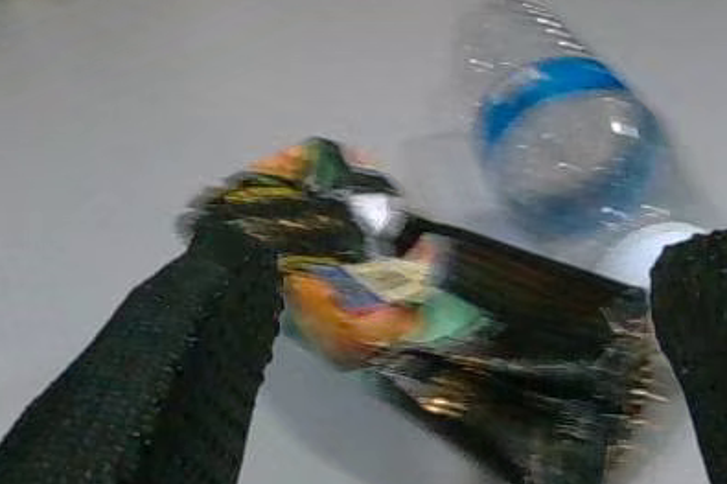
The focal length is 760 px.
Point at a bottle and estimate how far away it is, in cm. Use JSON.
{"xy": [573, 153], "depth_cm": 22.3}
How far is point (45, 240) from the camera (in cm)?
29.0
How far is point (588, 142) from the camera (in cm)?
22.2
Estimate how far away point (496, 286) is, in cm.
18.7
